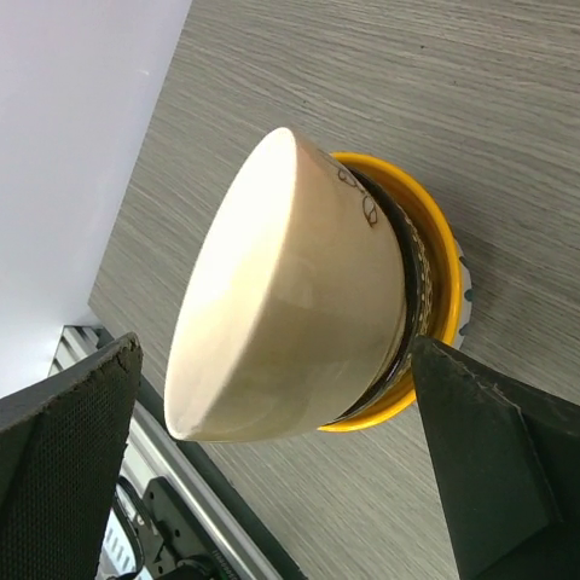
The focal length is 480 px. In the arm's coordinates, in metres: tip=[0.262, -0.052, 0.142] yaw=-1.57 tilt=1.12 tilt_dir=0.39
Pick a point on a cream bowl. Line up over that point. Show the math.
Cream bowl: pixel (290, 302)
Spot straight below the gripper: (435, 347)
Gap right in the picture ≈ 0.016 m (measured parallel to the ground, though from here the point appears left of the landing spot)
Gap up in the picture ≈ 0.013 m
Picture right, in the arm's axes = (cos(yaw), sin(yaw)) = (cos(-1.57), sin(-1.57)) = (0.001, -1.000)
Picture up, in the arm's axes = (-sin(yaw), cos(yaw)) = (1.000, 0.001)
Move = gap right × picture right + gap up × picture up = 0.016 × (0.001, -1.000) + 0.013 × (1.000, 0.001) = (0.013, -0.016) m
New position = tip + move = (0.262, -0.052) + (0.013, -0.016) = (0.275, -0.068) m
Length of the move = √(0.013² + (-0.016)²) = 0.021 m
Lined up before moving (within 0.02 m)? 0.021 ≥ 0.02, so no
